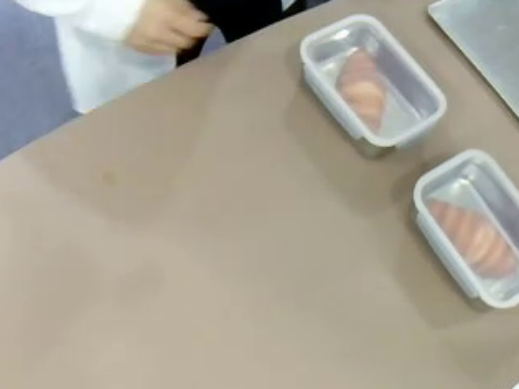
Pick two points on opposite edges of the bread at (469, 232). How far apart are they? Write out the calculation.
Actual span ≈ 13.1 cm
Opposite edges: (440, 200), (508, 274)
Apparent span = √((508 - 440)² + (274 - 200)²) = 100 px
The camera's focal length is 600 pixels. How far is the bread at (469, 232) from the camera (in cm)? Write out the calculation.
Depth = focal length · actual span / apparent span = 600 · 13.1 / 100 = 78.6 cm
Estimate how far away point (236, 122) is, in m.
0.759
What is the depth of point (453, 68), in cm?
85.8
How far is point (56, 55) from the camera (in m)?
1.677
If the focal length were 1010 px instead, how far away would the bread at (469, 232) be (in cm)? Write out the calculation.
Depth = focal length · actual span / apparent span = 1010 · 13.1 / 100 = 132.3 cm
